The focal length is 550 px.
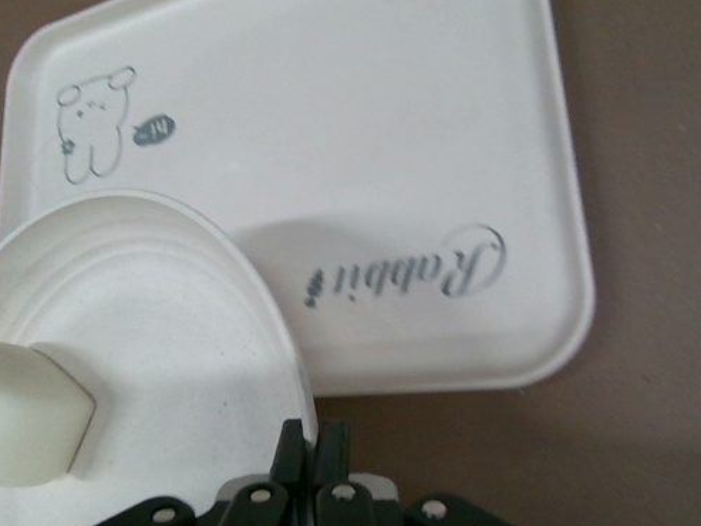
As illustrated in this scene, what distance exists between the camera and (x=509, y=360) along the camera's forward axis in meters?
0.205

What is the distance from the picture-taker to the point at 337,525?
0.106m

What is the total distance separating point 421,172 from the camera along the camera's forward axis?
0.230m

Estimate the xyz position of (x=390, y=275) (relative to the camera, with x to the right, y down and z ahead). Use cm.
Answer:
(1.6, 0.5, 22.8)

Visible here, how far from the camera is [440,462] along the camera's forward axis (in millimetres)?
212

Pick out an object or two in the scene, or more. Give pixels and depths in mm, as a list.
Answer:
- bun (4,411): 189 mm
- plate (164,320): 203 mm

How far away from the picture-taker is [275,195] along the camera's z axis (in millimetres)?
256

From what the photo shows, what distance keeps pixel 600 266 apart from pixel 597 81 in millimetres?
73

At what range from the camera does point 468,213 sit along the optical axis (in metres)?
0.220

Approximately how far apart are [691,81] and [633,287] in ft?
0.262

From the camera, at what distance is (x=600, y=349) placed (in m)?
0.198

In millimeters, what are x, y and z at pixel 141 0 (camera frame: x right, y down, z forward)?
(-116, -146, 301)

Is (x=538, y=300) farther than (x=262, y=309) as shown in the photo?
Yes

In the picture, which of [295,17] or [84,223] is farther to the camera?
[295,17]

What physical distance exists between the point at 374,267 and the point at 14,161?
0.237 meters

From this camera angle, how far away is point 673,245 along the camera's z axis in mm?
195

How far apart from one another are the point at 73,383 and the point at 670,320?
222 millimetres

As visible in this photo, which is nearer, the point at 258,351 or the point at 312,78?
the point at 258,351
